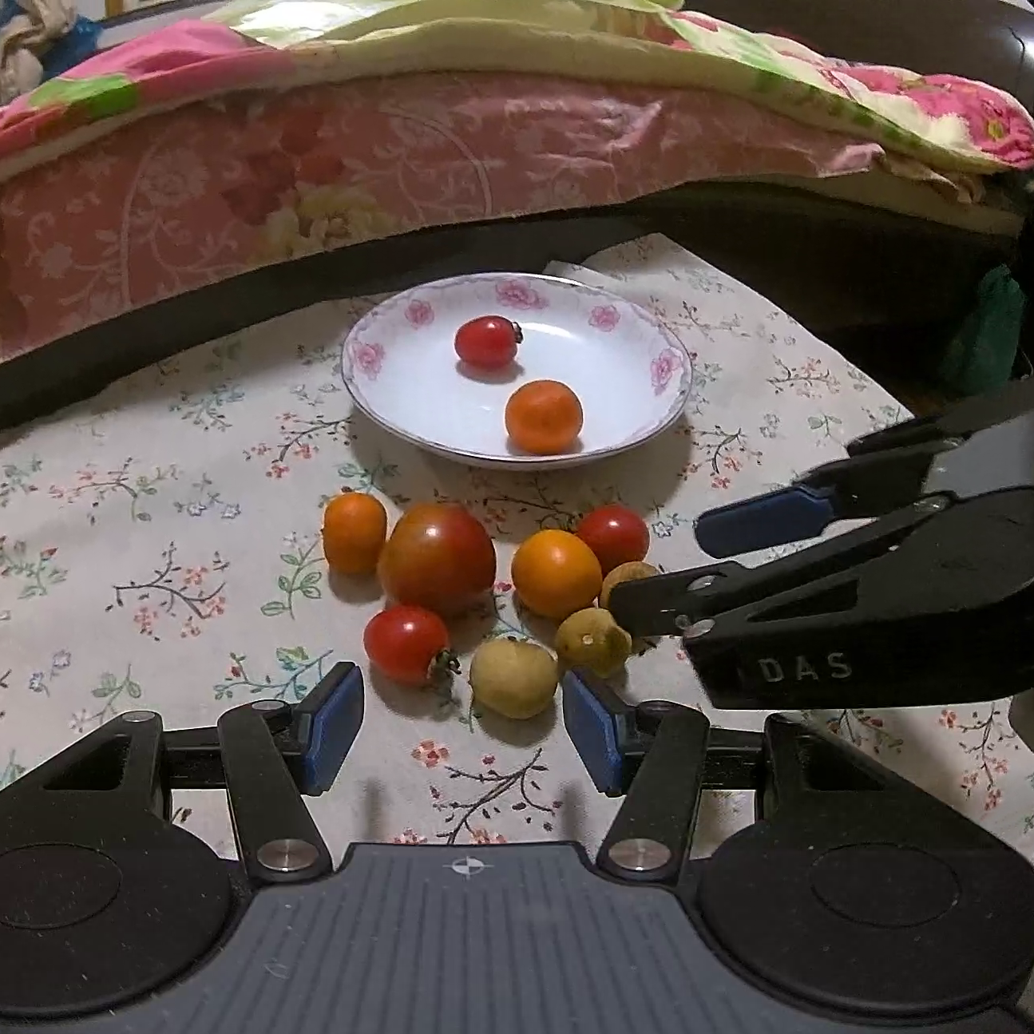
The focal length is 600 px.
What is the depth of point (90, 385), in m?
0.33
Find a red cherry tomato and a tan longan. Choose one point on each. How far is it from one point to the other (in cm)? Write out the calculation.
Red cherry tomato: at (407, 643), depth ≈ 19.5 cm
Tan longan: at (513, 677), depth ≈ 18.9 cm
Offset across the image ≈ 3.6 cm
Depth offset = 19.5 − 18.9 = 0.6 cm
Straight-line distance = √(offset across the image² + depth offset²) = √(3.6² + 0.6²) = 3.6 cm
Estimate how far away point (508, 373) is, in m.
0.33
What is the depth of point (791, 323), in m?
0.38
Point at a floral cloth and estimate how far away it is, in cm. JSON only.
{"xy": [134, 576], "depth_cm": 23.8}
